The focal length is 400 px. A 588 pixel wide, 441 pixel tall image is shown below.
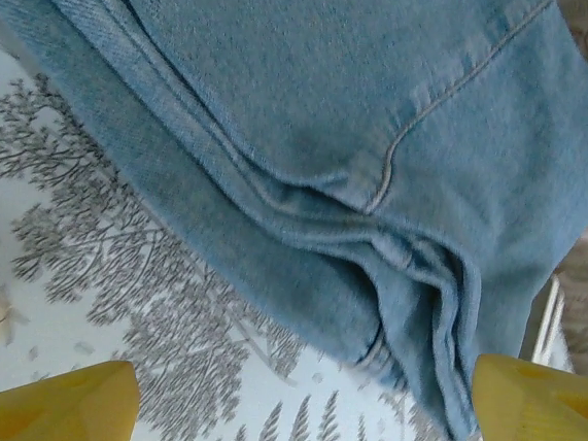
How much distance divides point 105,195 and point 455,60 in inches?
6.87

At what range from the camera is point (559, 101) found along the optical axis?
22.5 cm

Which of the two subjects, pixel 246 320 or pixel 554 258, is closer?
pixel 246 320

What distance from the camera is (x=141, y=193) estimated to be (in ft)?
0.388

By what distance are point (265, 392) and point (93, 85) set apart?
0.462 feet

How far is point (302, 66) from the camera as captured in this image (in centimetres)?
14.9

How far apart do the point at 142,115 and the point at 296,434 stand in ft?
0.526

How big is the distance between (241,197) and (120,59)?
0.166 ft

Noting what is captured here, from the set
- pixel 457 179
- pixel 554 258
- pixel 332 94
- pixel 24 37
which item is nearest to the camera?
pixel 24 37

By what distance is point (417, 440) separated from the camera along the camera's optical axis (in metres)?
0.259

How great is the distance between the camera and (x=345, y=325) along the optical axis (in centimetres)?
15.5

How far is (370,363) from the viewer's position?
6.42 inches

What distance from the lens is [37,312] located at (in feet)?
0.403

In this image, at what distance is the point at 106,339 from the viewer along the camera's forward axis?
13.6cm

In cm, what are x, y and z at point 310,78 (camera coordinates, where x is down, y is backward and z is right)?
(-5.3, -15.0, 0.6)

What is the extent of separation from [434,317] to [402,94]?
101mm

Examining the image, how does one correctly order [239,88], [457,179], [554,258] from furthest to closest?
1. [554,258]
2. [457,179]
3. [239,88]

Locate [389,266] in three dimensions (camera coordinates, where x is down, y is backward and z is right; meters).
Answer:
(0.016, -0.137, 0.033)

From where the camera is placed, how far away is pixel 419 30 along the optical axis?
0.190 meters

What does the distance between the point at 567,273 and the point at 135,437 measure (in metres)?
0.439

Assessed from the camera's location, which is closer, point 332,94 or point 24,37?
point 24,37

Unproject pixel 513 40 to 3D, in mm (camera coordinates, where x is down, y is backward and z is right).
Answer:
(-99, -221, 121)

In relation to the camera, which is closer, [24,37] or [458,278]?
[24,37]
